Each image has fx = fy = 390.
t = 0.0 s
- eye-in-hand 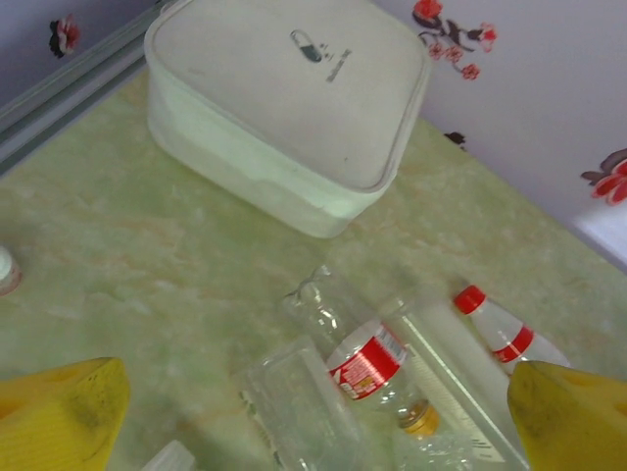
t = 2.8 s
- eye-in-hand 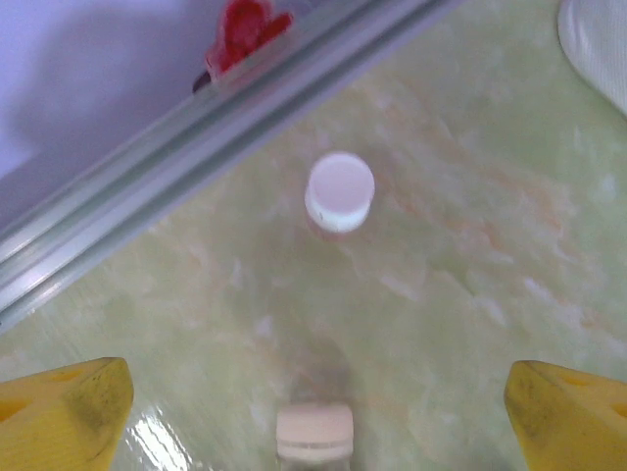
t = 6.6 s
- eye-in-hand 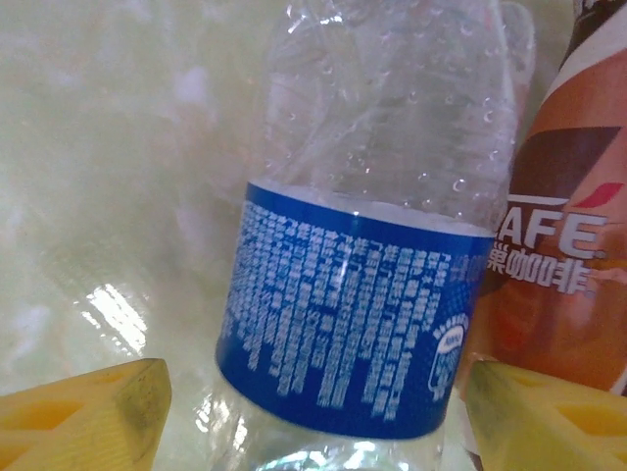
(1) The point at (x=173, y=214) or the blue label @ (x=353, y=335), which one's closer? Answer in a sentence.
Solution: In this photo, of the blue label @ (x=353, y=335) and the point at (x=173, y=214), the one closer to the camera is the blue label @ (x=353, y=335).
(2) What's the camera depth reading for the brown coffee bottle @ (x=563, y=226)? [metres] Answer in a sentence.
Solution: As far as I can tell, the brown coffee bottle @ (x=563, y=226) is 0.082 m from the camera.
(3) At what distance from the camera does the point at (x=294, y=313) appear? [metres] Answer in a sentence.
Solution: The range from the camera to the point at (x=294, y=313) is 0.073 m.
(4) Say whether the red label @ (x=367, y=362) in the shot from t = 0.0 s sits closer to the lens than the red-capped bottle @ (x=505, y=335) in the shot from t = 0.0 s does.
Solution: Yep
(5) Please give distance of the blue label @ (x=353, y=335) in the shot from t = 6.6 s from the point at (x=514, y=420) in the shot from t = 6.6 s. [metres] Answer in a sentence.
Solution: The 3D distance between the blue label @ (x=353, y=335) in the shot from t = 6.6 s and the point at (x=514, y=420) in the shot from t = 6.6 s comes to 0.036 m.
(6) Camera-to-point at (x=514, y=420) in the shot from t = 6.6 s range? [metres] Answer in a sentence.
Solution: The z-distance from the camera to the point at (x=514, y=420) in the shot from t = 6.6 s is 0.073 m.
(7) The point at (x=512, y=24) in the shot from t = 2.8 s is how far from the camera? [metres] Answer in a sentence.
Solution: The z-distance from the camera to the point at (x=512, y=24) in the shot from t = 2.8 s is 0.220 m.
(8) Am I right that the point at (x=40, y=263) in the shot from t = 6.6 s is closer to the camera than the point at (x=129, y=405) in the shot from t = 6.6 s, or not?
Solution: Nope
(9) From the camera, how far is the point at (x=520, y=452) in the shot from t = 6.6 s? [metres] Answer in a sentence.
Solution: The range from the camera to the point at (x=520, y=452) in the shot from t = 6.6 s is 0.071 m.
